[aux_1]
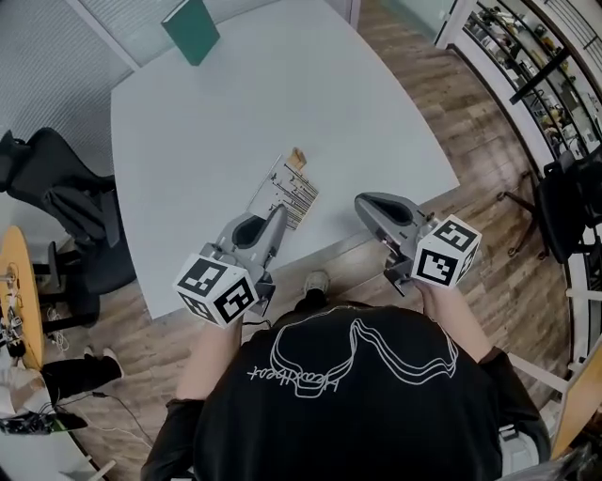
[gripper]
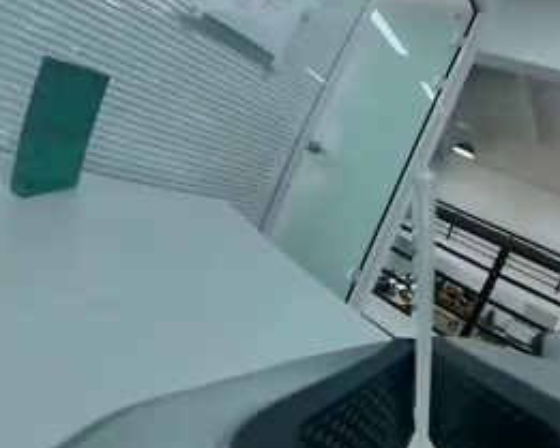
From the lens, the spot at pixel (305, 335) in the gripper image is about 1.9 feet away.
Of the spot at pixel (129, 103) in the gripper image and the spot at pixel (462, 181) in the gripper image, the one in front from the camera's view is the spot at pixel (129, 103) in the gripper image.
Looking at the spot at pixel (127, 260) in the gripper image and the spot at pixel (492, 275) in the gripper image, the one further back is the spot at pixel (492, 275) in the gripper image.
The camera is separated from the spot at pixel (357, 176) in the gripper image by 5.7 feet.
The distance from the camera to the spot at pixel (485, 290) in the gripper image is 5.5 feet.
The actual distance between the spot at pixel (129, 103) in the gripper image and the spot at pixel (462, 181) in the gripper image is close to 17.5 feet.
